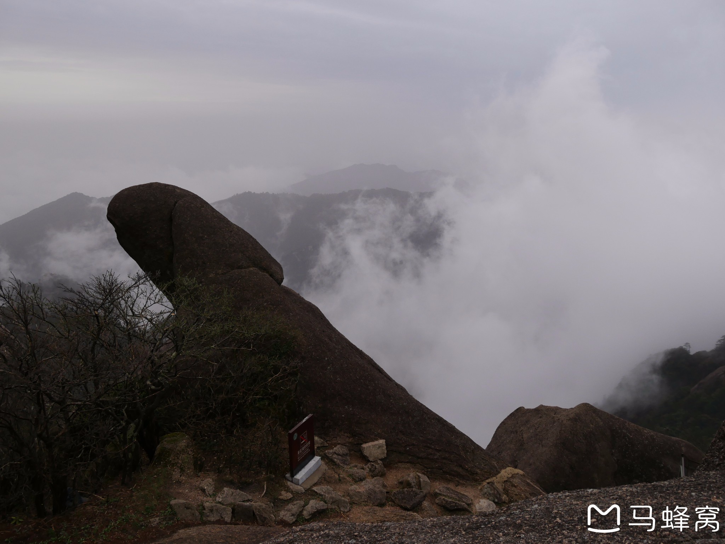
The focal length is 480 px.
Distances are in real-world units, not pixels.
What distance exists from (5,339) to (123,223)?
1216 centimetres

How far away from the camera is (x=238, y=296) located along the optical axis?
60.8 feet

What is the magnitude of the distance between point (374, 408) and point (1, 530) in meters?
10.8

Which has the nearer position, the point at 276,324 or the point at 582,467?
the point at 276,324

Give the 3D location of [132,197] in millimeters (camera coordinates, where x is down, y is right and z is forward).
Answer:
(-3300, -10183, 21250)

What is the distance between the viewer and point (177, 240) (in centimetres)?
2022

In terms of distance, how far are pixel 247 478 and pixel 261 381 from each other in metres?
3.17

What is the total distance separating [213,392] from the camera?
46.1 ft

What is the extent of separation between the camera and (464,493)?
15.7 metres

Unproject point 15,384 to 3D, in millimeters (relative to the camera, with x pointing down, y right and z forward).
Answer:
(2212, -6840, 9445)

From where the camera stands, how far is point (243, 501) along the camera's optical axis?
11.8 meters

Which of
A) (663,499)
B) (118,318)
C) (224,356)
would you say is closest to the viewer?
(663,499)

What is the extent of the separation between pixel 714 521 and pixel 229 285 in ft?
52.1

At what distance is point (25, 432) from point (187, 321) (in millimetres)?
4488

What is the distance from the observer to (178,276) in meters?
17.5

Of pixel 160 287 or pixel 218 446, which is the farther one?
pixel 160 287

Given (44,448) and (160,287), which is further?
(160,287)

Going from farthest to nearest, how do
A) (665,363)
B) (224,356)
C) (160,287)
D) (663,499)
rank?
(665,363) → (160,287) → (224,356) → (663,499)

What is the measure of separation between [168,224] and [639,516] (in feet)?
63.6

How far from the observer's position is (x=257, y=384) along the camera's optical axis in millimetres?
14961

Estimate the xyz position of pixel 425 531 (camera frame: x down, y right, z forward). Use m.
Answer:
(5.33, 1.29, 9.84)

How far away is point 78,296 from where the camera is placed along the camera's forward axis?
42.5 ft

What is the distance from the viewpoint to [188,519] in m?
11.0
